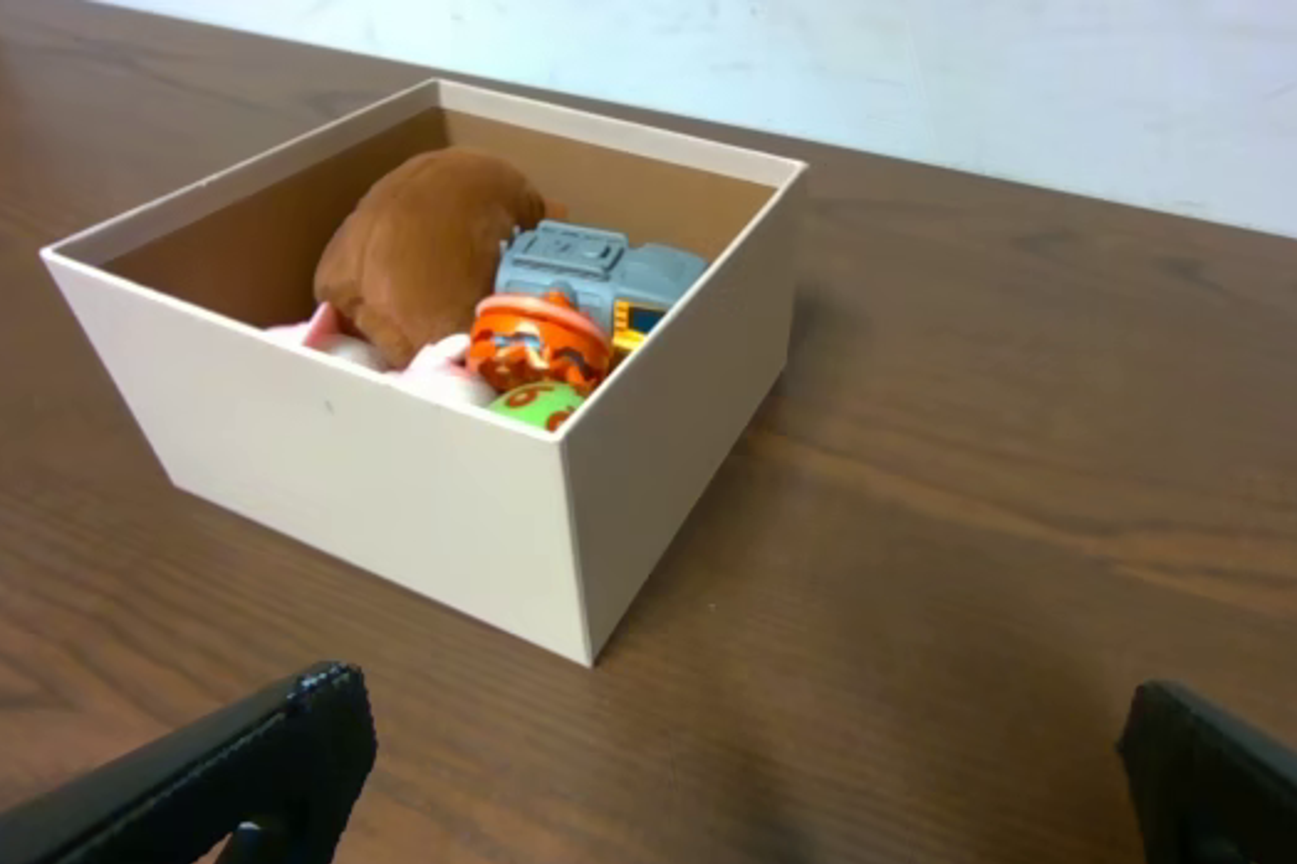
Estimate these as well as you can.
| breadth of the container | 22 cm. |
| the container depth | 23 cm. |
